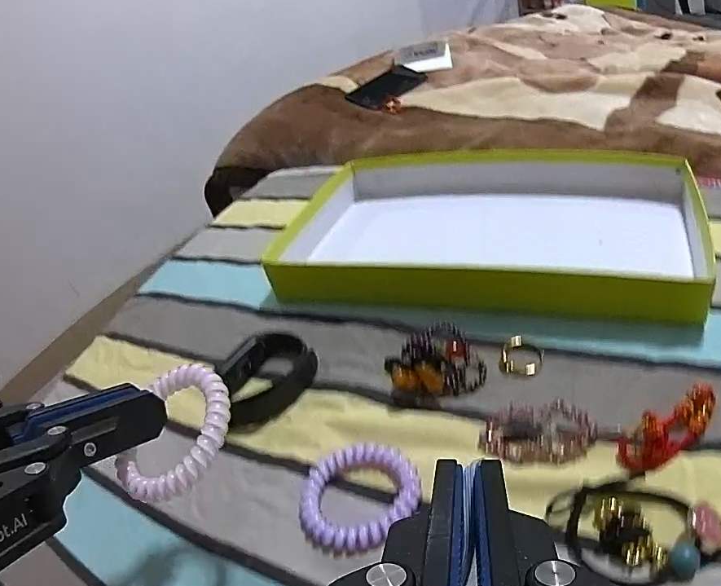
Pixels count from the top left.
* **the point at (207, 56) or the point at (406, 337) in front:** the point at (406, 337)
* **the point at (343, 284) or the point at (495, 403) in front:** the point at (495, 403)
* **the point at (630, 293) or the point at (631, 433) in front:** the point at (631, 433)
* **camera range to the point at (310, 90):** 91.7 cm
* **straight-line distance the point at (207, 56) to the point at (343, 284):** 145.3 cm
